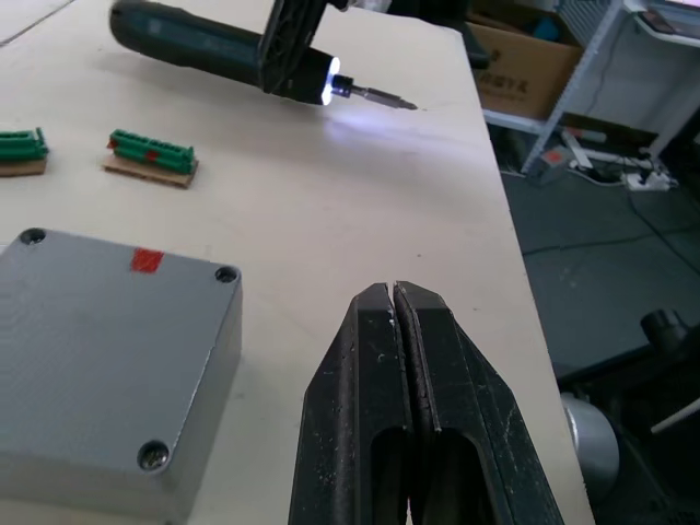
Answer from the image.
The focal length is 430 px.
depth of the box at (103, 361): 12.3 centimeters.
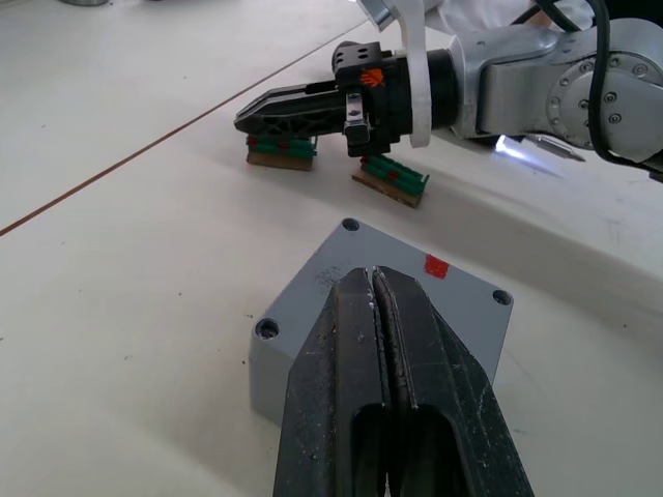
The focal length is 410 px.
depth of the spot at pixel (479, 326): 15.0 centimeters.
